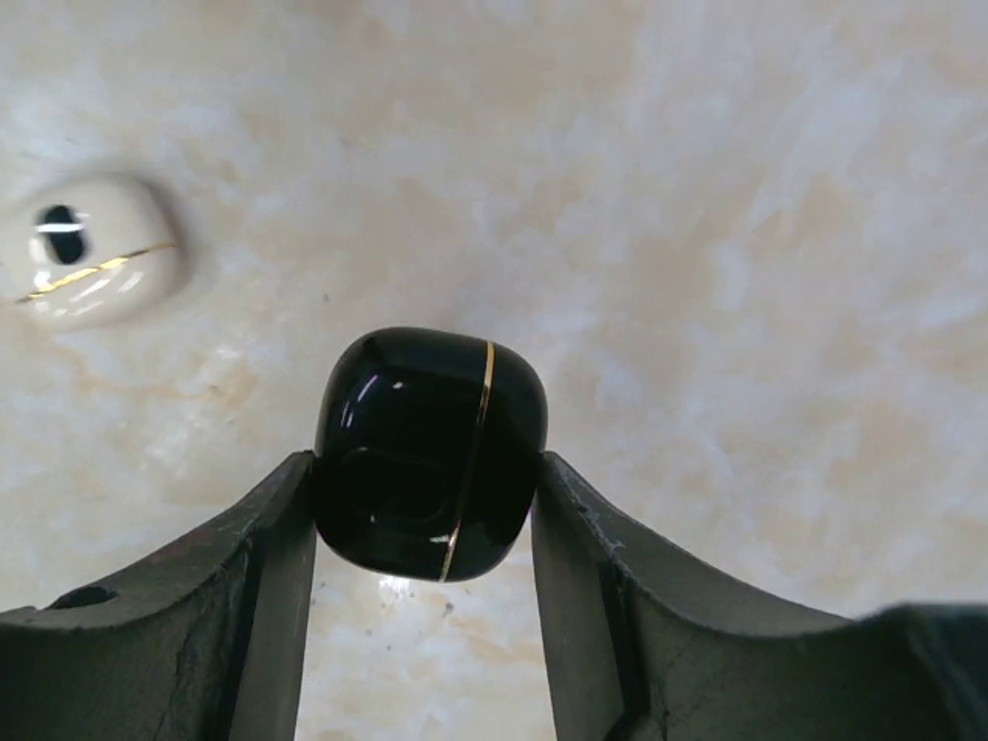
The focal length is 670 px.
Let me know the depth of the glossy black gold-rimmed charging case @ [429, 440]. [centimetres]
12.2 cm
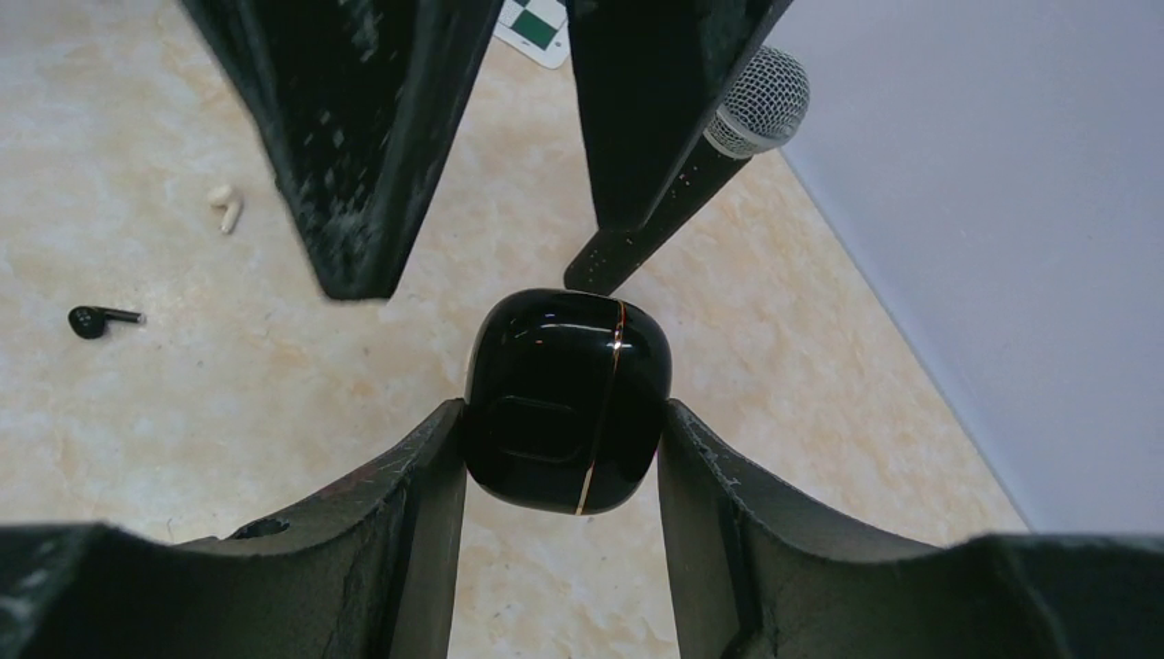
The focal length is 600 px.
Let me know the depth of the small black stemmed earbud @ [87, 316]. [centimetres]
31.7 cm
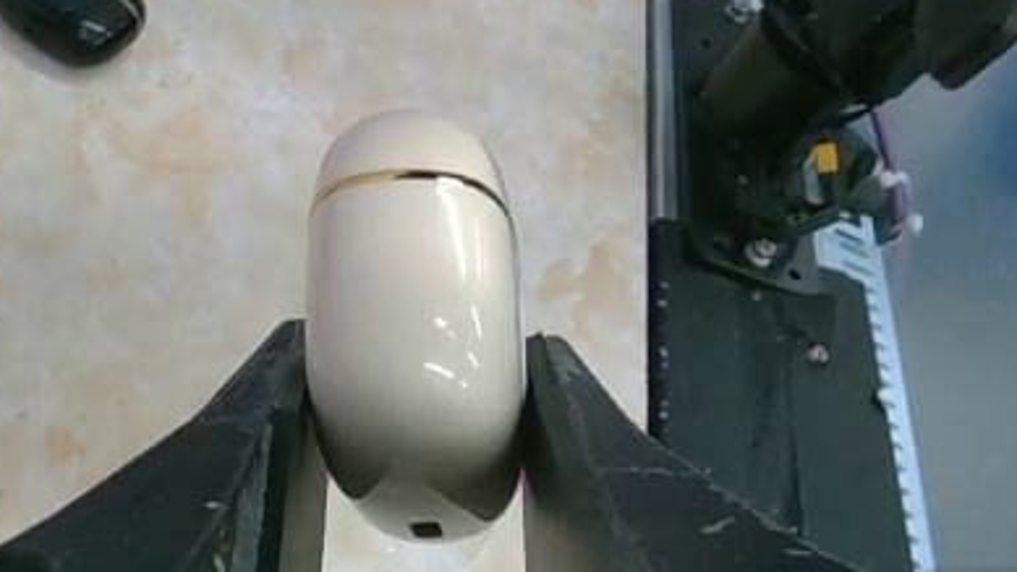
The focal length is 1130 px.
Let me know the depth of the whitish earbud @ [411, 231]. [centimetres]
11.2 cm
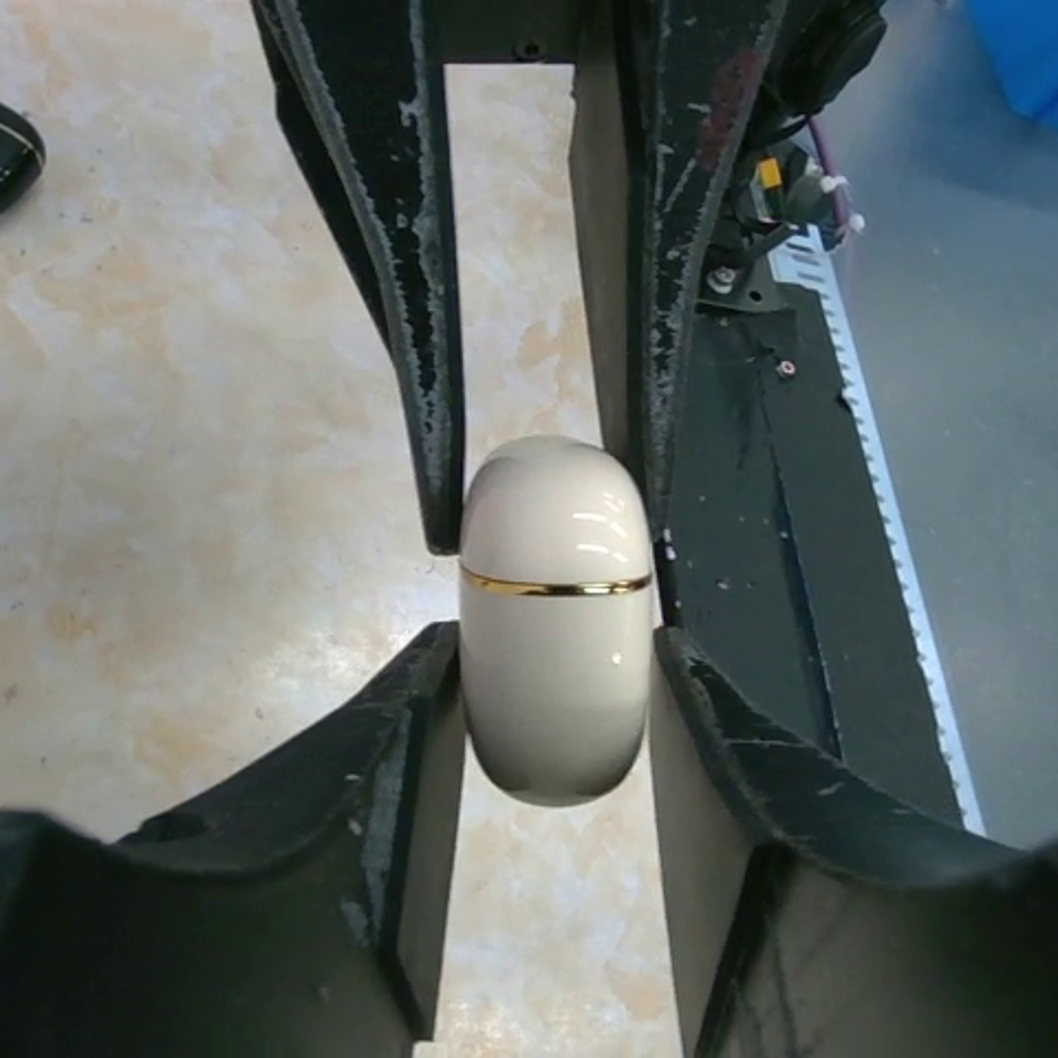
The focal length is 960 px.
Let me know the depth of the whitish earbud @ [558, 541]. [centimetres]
10.4 cm
